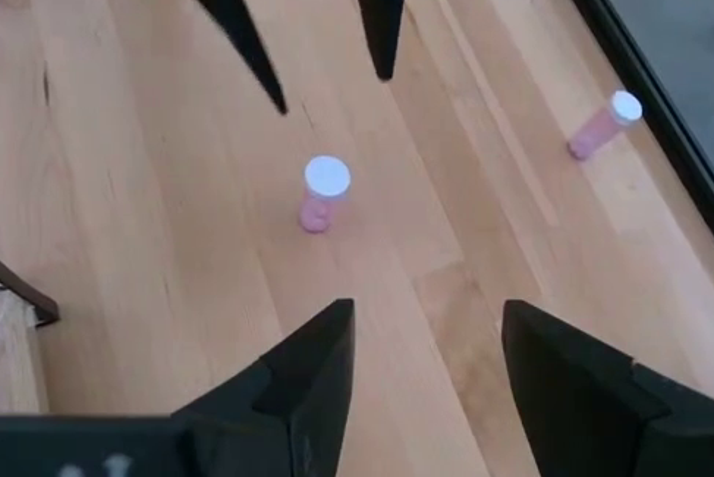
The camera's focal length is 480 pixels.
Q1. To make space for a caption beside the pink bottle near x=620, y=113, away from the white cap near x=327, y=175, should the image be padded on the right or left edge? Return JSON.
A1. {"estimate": "right"}

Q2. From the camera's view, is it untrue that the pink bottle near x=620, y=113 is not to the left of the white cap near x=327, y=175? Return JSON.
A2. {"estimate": "no"}

